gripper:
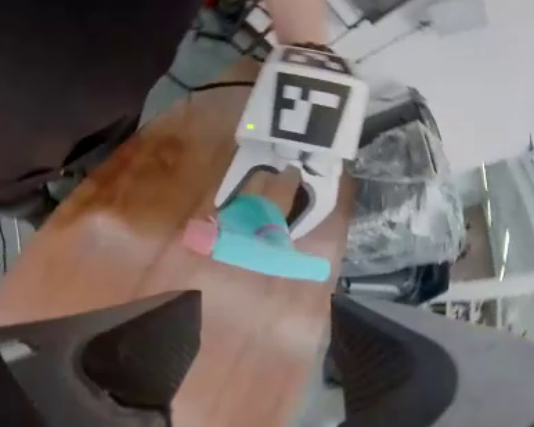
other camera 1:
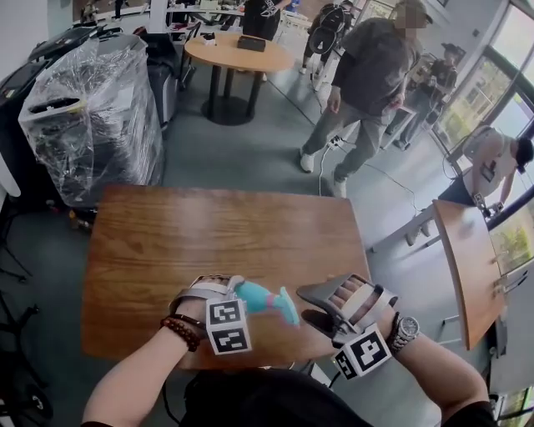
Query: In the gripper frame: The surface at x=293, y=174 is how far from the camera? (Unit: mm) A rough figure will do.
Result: roughly 522 millimetres
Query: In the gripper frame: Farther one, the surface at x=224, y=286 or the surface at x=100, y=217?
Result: the surface at x=224, y=286
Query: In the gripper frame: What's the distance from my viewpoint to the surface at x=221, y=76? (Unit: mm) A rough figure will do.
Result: roughly 425 millimetres
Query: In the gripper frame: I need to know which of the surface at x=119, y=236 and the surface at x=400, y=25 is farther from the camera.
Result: the surface at x=400, y=25
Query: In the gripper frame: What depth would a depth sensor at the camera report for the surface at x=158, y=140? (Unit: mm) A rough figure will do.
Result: roughly 317 millimetres
